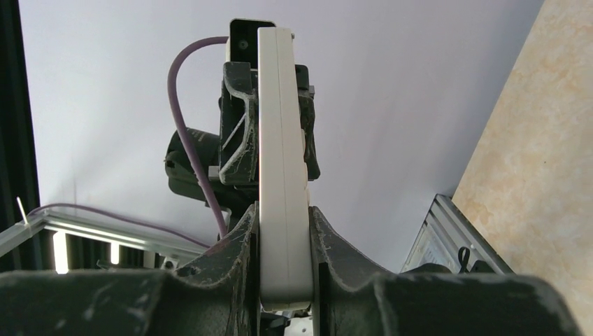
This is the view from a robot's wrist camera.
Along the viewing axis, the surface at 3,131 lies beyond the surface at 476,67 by 24.1 inches.
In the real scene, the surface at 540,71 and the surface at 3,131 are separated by 66.9 inches, point to point.
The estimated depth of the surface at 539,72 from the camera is 18.0 inches.
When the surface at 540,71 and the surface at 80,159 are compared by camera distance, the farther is the surface at 80,159.
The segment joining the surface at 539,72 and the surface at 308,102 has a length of 18.6 inches.
